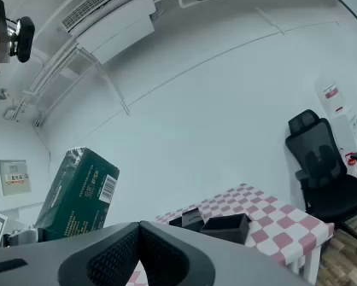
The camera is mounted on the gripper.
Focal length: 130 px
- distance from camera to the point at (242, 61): 1.46 m
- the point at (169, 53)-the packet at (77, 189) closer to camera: The packet at (77, 189)
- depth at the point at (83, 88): 1.68 m
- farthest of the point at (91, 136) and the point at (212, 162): The point at (91, 136)
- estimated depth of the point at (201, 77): 1.48 m
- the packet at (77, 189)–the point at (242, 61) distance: 1.94 m
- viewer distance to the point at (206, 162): 1.34 m
